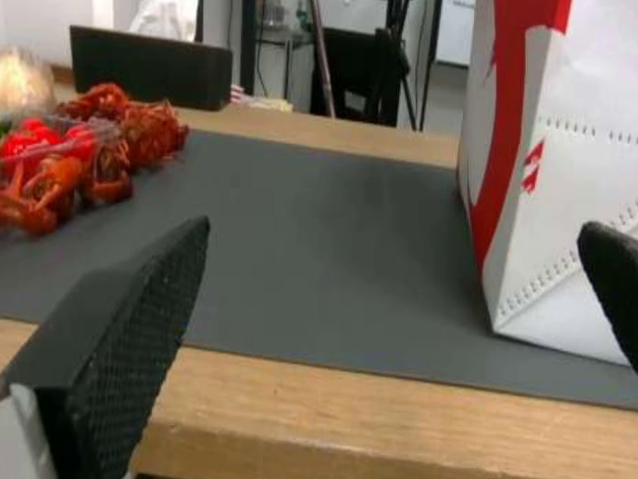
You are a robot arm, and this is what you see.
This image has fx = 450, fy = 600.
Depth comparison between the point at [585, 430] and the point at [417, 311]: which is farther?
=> The point at [417, 311].
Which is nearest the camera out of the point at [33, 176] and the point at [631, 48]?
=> The point at [631, 48].
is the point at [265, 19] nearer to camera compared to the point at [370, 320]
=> Nope.
